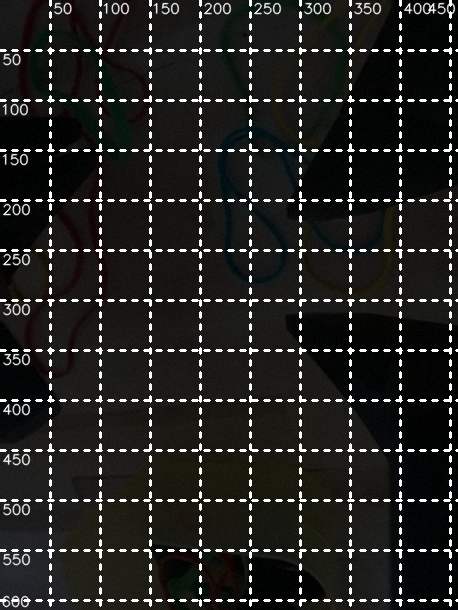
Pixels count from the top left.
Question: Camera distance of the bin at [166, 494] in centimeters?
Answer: 20.3 cm.

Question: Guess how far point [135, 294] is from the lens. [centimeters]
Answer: 22.1 cm.

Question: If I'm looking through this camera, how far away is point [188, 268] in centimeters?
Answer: 20.8 cm.

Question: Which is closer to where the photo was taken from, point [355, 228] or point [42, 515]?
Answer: Point [355, 228].

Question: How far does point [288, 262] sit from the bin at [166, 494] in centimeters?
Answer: 12.8 cm.

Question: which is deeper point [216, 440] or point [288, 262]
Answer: Point [216, 440].

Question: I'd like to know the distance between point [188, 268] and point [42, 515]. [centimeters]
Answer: 21.5 cm.

